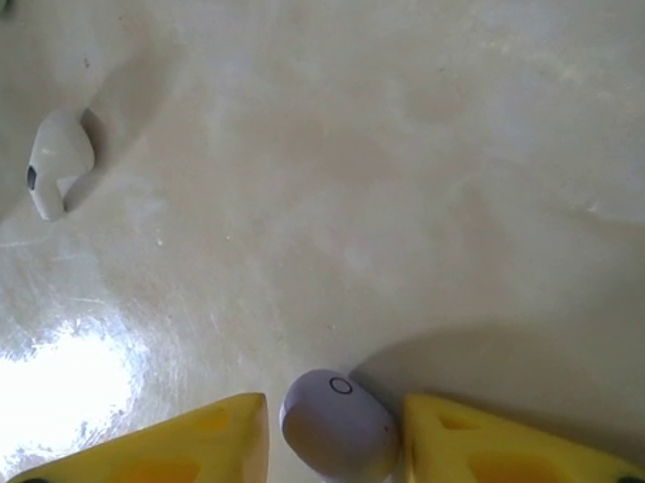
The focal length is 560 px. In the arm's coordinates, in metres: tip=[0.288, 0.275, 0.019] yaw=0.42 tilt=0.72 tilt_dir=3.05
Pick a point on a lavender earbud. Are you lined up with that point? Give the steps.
Lavender earbud: pixel (338, 431)
Spot straight below the gripper: (335, 421)
Gap right in the image ≈ 0.002 m
Gap up in the image ≈ 0.000 m
Image right, in the arm's axes = (cos(yaw), sin(yaw)) = (cos(0.42), sin(0.42)) = (0.913, 0.408)
Image up, in the arm's axes = (-sin(yaw), cos(yaw)) = (-0.408, 0.913)
Move = gap right × image right + gap up × image up = 0.002 × (0.913, 0.408) + 0.000 × (-0.408, 0.913) = (0.002, 0.001) m
New position = tip + move = (0.288, 0.275) + (0.002, 0.001) = (0.290, 0.276) m
Length of the move = √(0.002² + 0.001²) = 0.002 m
Lined up (within 0.02 m)? 0.002 < 0.02, so yes
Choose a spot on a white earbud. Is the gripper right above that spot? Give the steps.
White earbud: pixel (57, 161)
Spot straight below the gripper: (335, 421)
Gap right in the image ≈ -0.077 m
Gap up in the image ≈ 0.042 m
Image right, in the arm's axes = (cos(yaw), sin(yaw)) = (cos(0.42), sin(0.42)) = (0.913, 0.408)
Image up, in the arm's axes = (-sin(yaw), cos(yaw)) = (-0.408, 0.913)
Move = gap right × image right + gap up × image up = -0.077 × (0.913, 0.408) + 0.042 × (-0.408, 0.913) = (-0.087, 0.007) m
New position = tip + move = (0.288, 0.275) + (-0.087, 0.007) = (0.201, 0.282) m
Length of the move = √((-0.087)² + 0.007²) = 0.087 m
Lined up (within 0.02 m)? 0.087 ≥ 0.02, so no
